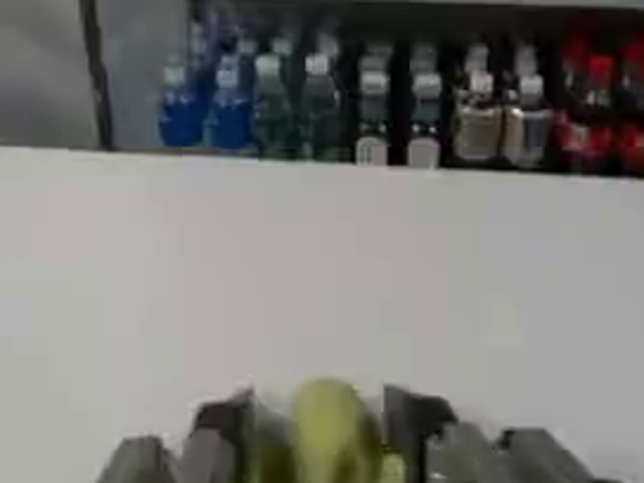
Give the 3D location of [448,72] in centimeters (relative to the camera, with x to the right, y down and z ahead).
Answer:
(17.6, -23.6, 110.7)

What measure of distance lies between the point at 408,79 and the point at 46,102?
1.099 metres

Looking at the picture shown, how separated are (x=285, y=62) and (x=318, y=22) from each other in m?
0.077

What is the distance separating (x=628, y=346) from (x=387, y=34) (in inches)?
37.62

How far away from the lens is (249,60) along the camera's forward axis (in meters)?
1.112

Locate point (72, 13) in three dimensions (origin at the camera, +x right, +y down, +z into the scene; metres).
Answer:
(-0.555, -0.506, 1.733)

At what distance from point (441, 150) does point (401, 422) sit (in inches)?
37.74

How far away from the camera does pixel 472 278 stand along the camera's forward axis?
0.857 ft

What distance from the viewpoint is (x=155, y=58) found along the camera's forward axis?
1.159 meters

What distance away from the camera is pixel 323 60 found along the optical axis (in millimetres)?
1073

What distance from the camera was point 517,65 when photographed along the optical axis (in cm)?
105.9

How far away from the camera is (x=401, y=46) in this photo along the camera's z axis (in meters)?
1.122

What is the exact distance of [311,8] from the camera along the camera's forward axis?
1130mm

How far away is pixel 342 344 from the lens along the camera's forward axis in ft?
0.763

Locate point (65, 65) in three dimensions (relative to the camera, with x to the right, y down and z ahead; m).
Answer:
(-0.596, -0.407, 1.806)

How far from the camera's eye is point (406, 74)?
111.9cm
